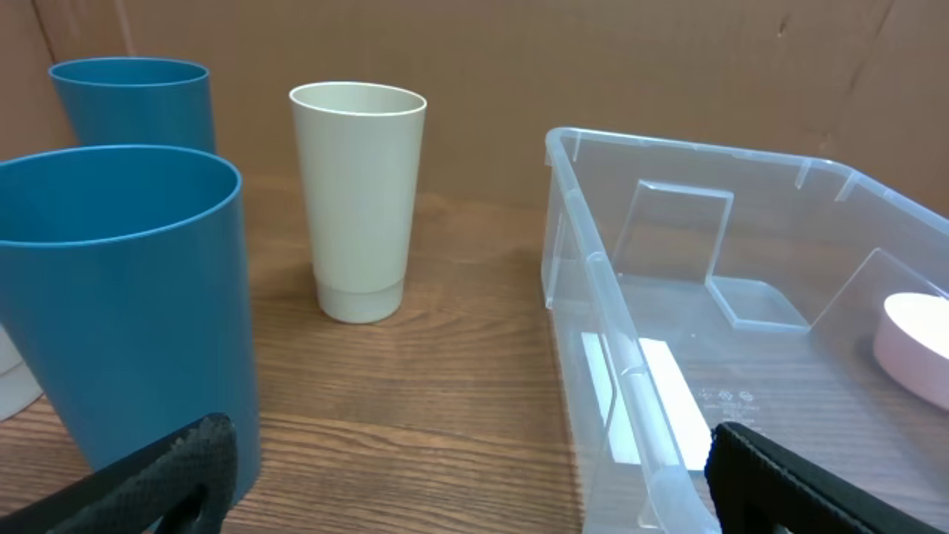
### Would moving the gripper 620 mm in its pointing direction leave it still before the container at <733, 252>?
Nope.

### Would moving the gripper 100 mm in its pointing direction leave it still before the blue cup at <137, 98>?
Yep.

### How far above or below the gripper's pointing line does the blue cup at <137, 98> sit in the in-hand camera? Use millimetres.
In the end effector frame, the vertical misalignment between the approach axis and the blue cup at <137, 98> is 37 mm up.

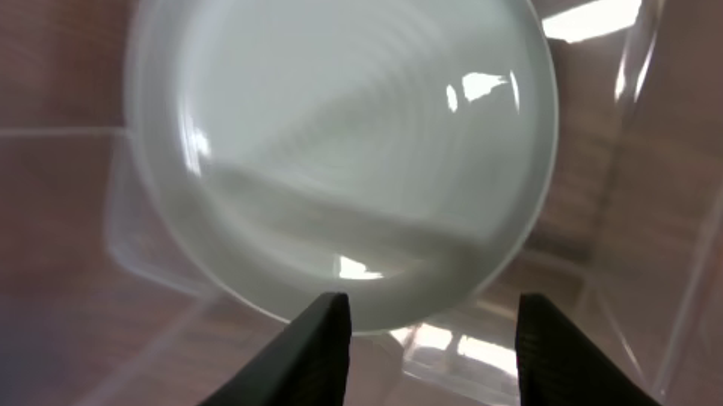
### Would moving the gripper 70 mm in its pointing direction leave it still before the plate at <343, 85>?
Yep.

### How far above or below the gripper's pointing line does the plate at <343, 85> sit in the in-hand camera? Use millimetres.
In the end effector frame, the vertical misalignment between the approach axis and the plate at <343, 85> is 7 mm up.

